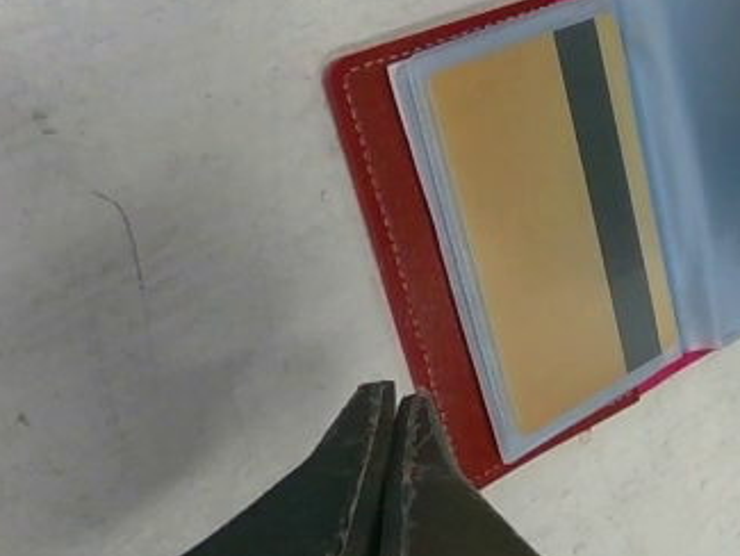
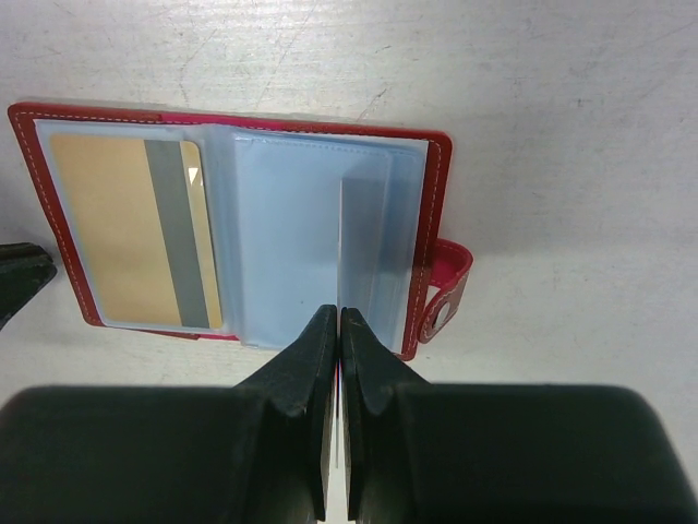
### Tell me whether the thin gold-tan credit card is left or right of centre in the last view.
left

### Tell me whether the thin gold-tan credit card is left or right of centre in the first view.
right

